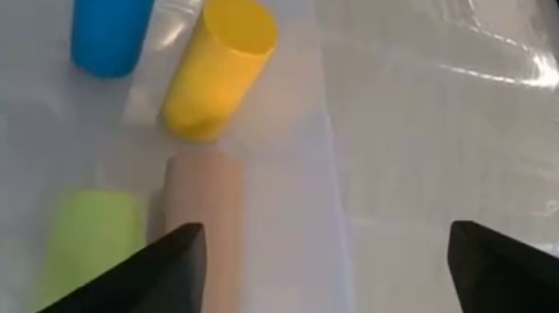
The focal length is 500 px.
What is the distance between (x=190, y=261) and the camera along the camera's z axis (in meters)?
0.093

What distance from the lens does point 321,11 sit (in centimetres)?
30.0

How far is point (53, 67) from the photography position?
215 millimetres

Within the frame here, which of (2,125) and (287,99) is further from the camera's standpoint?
(287,99)

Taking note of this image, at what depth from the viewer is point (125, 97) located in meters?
0.221

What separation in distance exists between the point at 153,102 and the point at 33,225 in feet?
0.244

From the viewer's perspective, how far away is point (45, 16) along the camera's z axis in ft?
0.740

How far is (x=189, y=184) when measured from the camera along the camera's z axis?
0.177 m

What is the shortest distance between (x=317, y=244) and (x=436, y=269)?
0.063 meters

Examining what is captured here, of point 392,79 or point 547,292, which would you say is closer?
point 547,292

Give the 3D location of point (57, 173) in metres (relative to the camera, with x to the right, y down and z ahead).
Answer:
(-0.086, 0.007, 0.193)

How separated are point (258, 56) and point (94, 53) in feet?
0.251

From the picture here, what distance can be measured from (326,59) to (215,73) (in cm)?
11.3

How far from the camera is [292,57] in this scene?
10.71 inches

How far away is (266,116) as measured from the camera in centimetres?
24.5

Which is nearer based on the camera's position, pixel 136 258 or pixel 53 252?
pixel 136 258

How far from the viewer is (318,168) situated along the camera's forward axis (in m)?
0.242

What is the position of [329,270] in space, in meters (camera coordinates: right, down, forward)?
(0.022, 0.050, 0.218)

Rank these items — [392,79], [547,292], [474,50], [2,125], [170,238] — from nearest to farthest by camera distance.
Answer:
[547,292]
[170,238]
[2,125]
[392,79]
[474,50]

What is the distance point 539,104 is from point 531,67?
3.3 cm

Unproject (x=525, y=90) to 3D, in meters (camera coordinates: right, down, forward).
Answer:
(0.166, -0.045, 0.340)

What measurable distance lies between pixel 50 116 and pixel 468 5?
296 mm

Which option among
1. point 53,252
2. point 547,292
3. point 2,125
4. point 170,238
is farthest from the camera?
point 2,125
